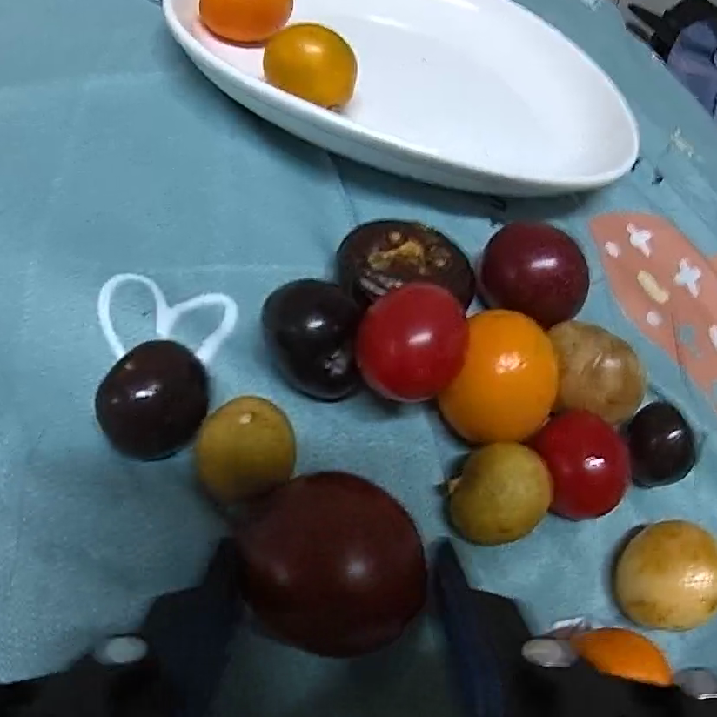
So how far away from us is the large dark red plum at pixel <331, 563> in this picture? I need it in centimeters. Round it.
10 cm.

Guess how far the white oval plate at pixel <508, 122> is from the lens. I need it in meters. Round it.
0.24 m.

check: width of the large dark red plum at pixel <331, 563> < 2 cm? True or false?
False.

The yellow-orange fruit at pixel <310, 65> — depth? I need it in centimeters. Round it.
17 cm.

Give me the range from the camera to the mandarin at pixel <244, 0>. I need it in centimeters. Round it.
19 cm.

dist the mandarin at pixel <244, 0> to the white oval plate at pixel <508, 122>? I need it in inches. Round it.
6 in.

